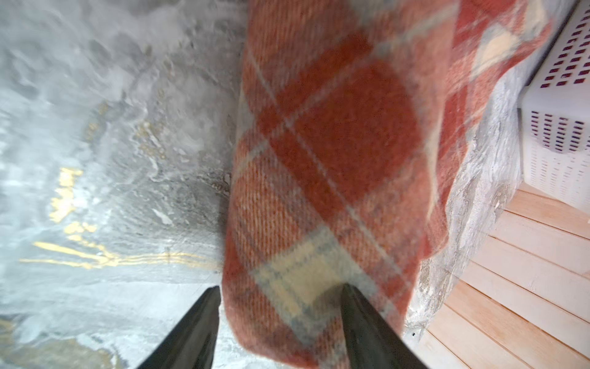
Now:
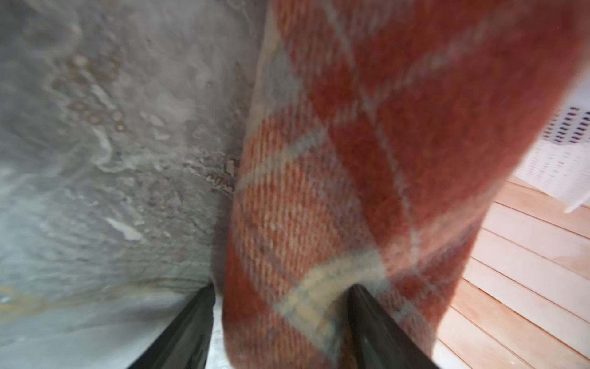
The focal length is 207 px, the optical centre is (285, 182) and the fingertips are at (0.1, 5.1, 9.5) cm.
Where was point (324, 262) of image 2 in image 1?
[288, 249]
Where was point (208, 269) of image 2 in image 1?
[214, 250]
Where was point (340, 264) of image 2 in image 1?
[303, 250]
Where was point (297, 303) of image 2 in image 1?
[270, 280]
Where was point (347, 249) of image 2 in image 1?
[305, 233]
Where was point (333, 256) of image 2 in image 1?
[295, 242]
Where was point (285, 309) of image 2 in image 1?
[258, 279]
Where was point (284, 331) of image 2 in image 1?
[258, 294]
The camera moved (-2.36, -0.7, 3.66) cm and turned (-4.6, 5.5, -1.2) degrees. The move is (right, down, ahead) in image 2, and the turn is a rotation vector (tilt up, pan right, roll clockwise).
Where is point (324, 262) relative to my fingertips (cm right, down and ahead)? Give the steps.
Match in image 1: (288, 249)
Lens distortion: small
Without the rotation = (288, 249) rotated by (4.6, -5.5, 1.2) degrees = (267, 231)
Disparity in x = 267 − 324 = -57 px
Pixels from centre = 267 − 285 = -18 px
Depth = (focal length × move right − pixels from centre × move ahead) ÷ disparity = (207 × (-2.36) − (-18) × 3.66) ÷ (-57) = (-488.52 − (-65.88)) ÷ (-57) = -422.64 ÷ (-57) = 7.4 cm
Right of the camera ≈ 1.4 cm
Down from the camera ≈ 2.7 cm
Offset = (right, down, depth) − fingertips = (1.4, 2.7, 7.4) − (0.1, 5.1, 9.5) = (1.3, -2.4, -2.1) cm
Between the fingers? no
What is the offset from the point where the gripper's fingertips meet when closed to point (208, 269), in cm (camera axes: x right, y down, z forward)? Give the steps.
Match in image 1: (214, 250)
Lens distortion: small
Without the rotation = (214, 250) rotated by (4.6, -5.5, 1.2) degrees = (192, 233)
Disparity in y = 233 − 269 = -36 px
Pixels from centre = 233 − 182 = 51 px
Depth = (focal length × move down − pixels from centre × move ahead) ÷ disparity = (207 × (-0.7) − 51 × 3.66) ÷ (-36) = (-144.9 − 186.66) ÷ (-36) = -331.56 ÷ (-36) = 9.2 cm
Right of the camera ≈ -3.5 cm
Down from the camera ≈ 3.6 cm
Offset = (right, down, depth) − fingertips = (-3.5, 3.6, 9.2) − (0.1, 5.1, 9.5) = (-3.6, -1.5, -0.3) cm
Between the fingers? maybe
